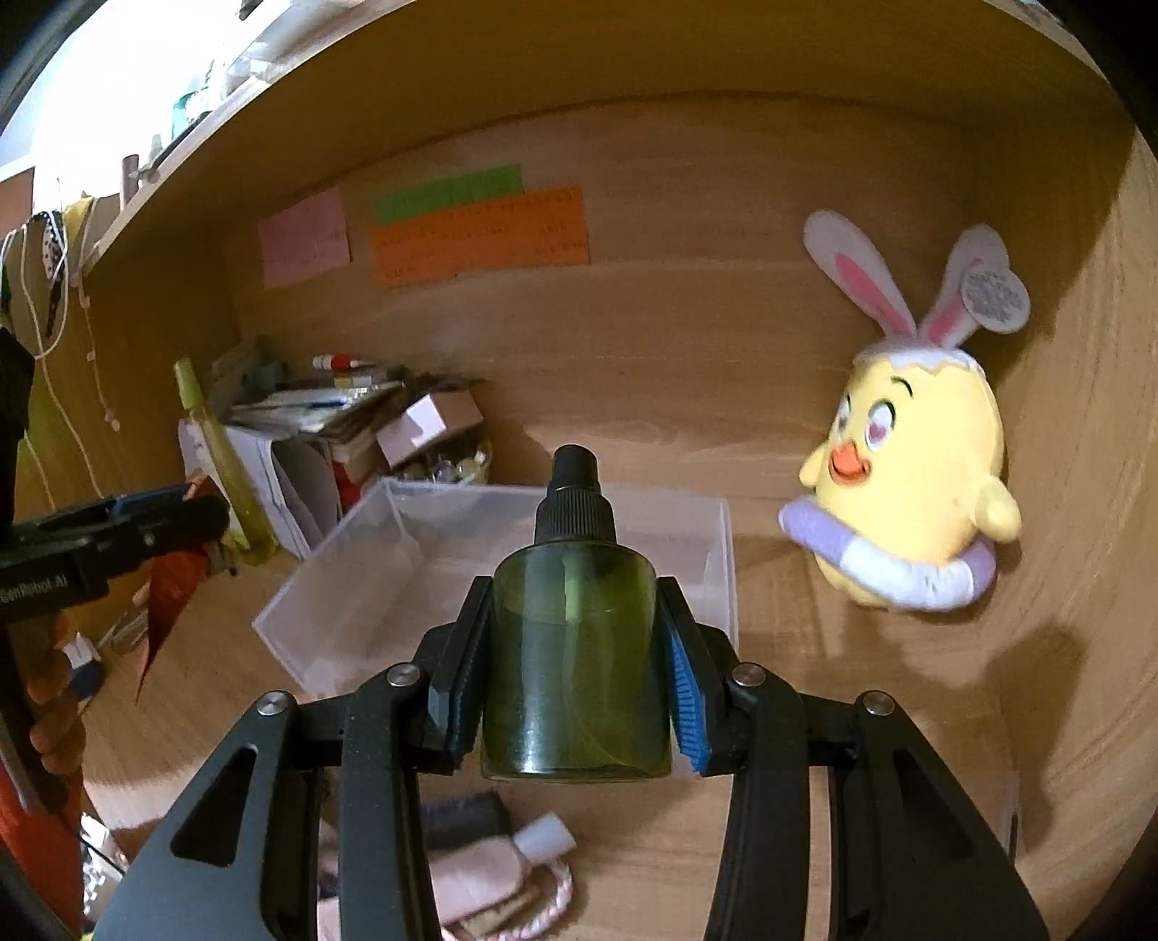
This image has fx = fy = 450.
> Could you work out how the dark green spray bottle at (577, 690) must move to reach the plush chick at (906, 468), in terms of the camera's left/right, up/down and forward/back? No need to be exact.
Right 7 inches / up 2 inches / forward 5 inches
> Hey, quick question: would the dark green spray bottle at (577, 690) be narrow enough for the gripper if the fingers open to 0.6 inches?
No
